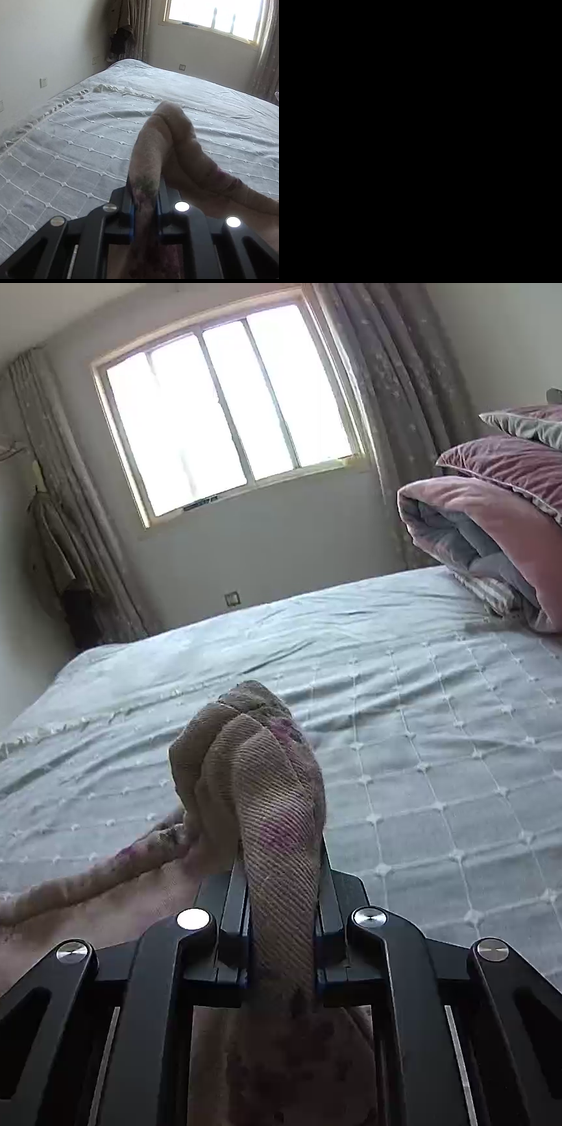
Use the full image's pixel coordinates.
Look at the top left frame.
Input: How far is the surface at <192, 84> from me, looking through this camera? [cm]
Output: 115.8 cm
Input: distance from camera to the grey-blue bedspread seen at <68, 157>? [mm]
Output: 446 mm
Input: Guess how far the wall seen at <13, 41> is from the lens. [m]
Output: 0.799 m
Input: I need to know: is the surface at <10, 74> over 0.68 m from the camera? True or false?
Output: True
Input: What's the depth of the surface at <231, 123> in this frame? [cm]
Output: 73.8 cm
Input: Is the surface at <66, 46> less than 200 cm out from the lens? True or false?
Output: True
